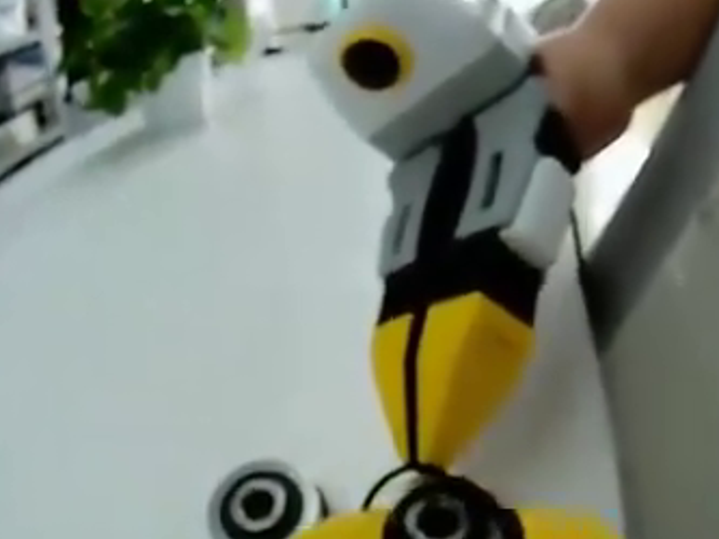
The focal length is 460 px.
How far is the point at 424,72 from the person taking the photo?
0.154m

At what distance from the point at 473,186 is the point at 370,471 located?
113 millimetres

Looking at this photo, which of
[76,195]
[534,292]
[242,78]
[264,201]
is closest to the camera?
[534,292]

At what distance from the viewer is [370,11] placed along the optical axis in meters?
0.145

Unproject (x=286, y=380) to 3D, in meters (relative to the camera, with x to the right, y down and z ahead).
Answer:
(-0.036, 0.053, 0.216)

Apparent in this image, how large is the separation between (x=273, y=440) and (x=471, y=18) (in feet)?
0.598

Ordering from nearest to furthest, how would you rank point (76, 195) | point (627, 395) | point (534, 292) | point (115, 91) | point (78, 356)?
point (534, 292) < point (627, 395) < point (78, 356) < point (76, 195) < point (115, 91)

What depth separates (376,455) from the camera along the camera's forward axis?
6.80 inches

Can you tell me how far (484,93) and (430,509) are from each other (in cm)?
14.6

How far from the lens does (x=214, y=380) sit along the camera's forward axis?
224 millimetres

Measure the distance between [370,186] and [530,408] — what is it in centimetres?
25.8

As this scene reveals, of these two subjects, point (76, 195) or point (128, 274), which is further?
point (76, 195)

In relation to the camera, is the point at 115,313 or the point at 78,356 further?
the point at 115,313

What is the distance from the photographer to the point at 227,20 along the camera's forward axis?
2.374ft

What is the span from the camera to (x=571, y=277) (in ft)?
0.810

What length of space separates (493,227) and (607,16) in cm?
16.6

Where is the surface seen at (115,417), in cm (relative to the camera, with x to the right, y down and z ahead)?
(-13.3, 7.4, 21.1)

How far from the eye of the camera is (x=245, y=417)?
0.658 ft

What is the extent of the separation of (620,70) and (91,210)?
55.4cm

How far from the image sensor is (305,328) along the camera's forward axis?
0.807ft

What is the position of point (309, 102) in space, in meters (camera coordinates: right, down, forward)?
(-0.090, -0.278, 0.734)

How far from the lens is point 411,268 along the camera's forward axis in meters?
0.160

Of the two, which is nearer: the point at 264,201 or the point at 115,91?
the point at 264,201
